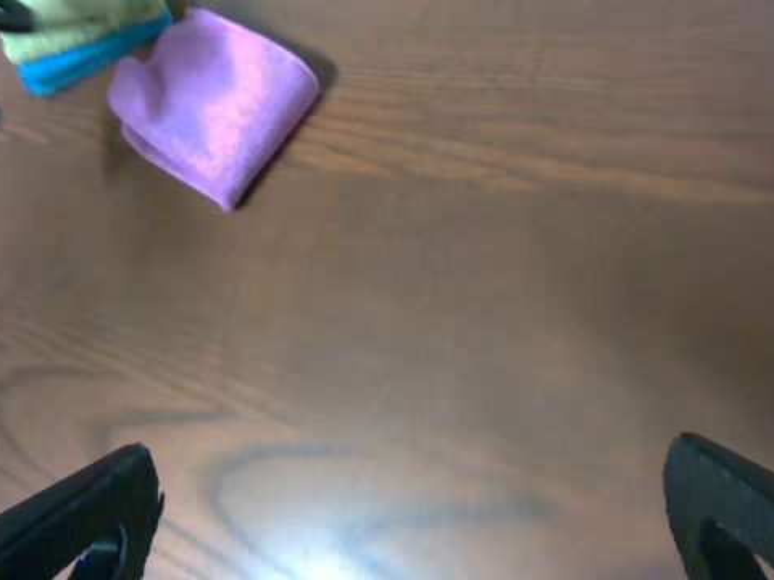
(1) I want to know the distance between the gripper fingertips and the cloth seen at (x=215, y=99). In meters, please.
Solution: 0.365
